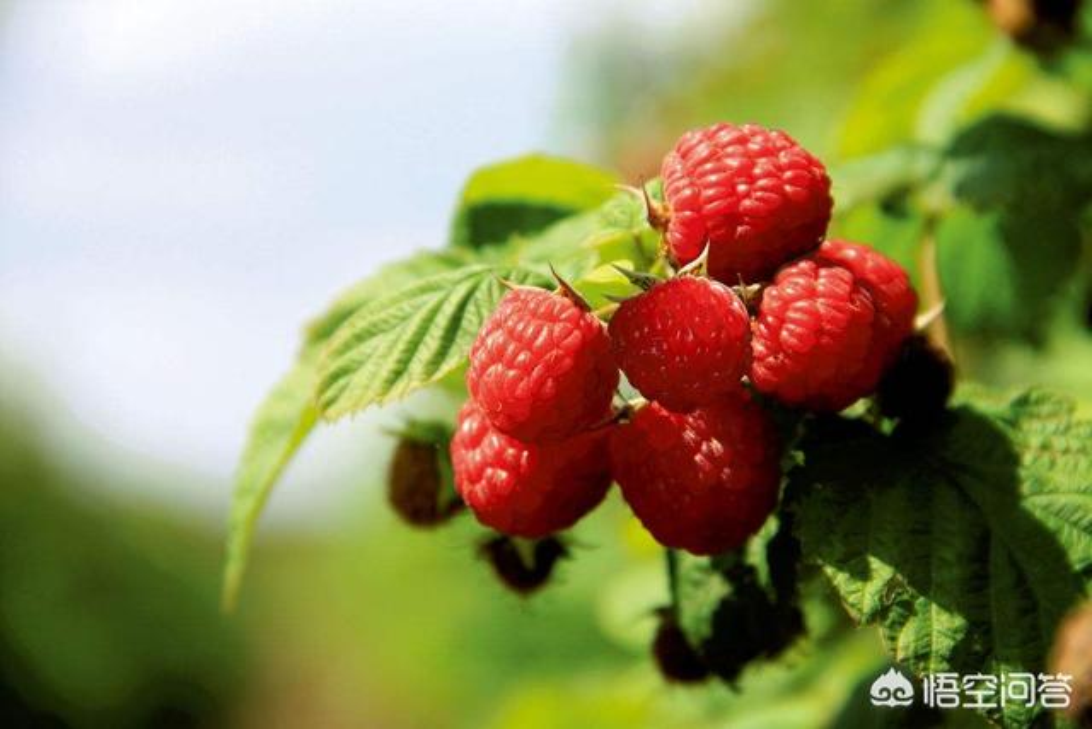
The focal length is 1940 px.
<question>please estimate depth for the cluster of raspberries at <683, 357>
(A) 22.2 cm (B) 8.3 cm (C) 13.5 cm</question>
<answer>A</answer>
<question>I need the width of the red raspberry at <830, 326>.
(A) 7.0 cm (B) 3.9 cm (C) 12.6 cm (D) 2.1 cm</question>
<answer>D</answer>
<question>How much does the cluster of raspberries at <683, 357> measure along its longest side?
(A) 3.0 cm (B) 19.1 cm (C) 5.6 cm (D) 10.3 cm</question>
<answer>C</answer>
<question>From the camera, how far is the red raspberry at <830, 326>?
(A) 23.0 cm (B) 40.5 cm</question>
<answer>A</answer>
